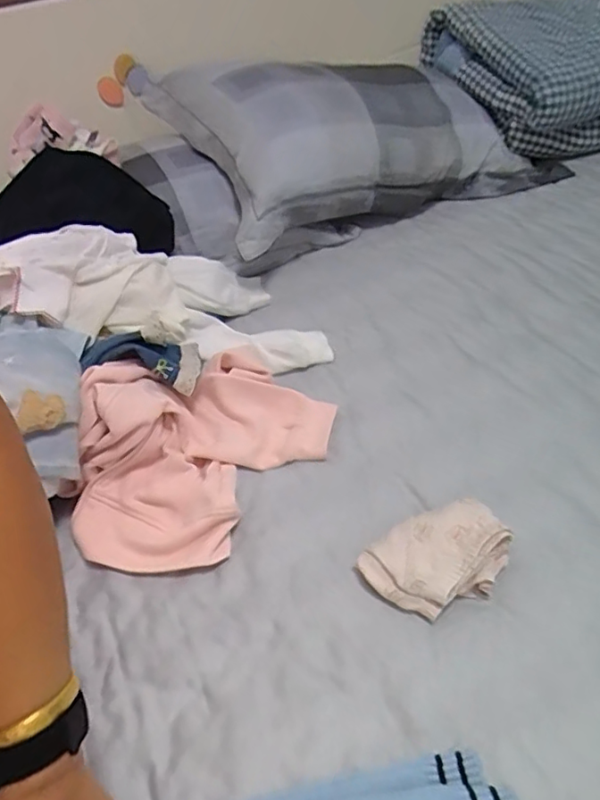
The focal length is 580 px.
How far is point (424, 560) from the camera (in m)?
0.549
